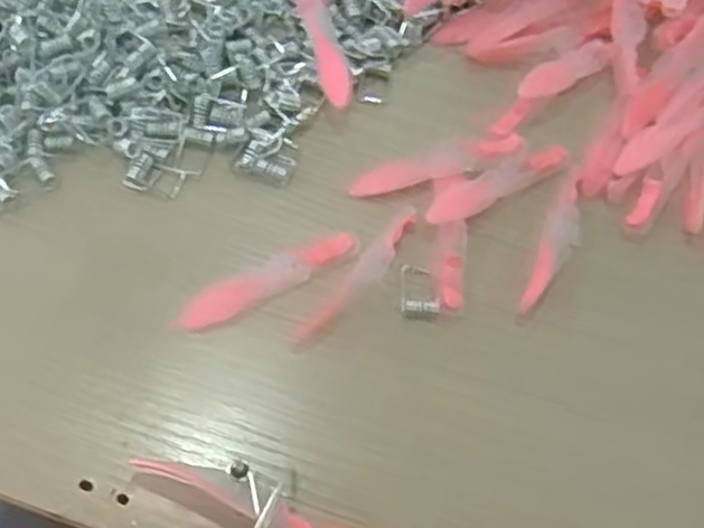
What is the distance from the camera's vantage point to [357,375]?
1.069ft

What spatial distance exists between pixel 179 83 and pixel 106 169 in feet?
0.17

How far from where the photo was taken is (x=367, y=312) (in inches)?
12.81

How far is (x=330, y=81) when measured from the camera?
0.36 metres

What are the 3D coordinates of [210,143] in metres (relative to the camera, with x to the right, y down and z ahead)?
(-0.063, -0.053, 0.351)

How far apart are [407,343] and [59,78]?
0.19 metres

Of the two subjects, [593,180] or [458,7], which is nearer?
[593,180]

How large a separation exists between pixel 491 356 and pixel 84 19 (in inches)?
9.10

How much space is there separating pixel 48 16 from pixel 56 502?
0.21 m

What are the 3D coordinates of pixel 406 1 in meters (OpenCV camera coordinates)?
(0.025, -0.123, 0.385)

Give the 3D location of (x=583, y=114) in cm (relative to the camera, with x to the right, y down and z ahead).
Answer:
(10.8, -7.0, 39.2)

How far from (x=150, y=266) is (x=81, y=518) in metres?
0.10

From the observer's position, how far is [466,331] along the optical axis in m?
0.33

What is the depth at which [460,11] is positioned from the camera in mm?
406

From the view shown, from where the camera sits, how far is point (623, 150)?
37.2 centimetres

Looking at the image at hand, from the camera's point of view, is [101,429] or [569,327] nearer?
[101,429]

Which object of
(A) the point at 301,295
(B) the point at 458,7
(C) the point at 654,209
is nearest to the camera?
(A) the point at 301,295

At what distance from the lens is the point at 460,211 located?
0.34 m

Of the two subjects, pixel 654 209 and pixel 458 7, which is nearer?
pixel 654 209

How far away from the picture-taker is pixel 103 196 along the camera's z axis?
0.34 metres

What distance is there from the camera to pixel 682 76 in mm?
389

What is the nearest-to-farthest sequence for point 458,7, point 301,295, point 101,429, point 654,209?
point 101,429
point 301,295
point 654,209
point 458,7

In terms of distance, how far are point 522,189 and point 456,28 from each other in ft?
0.31
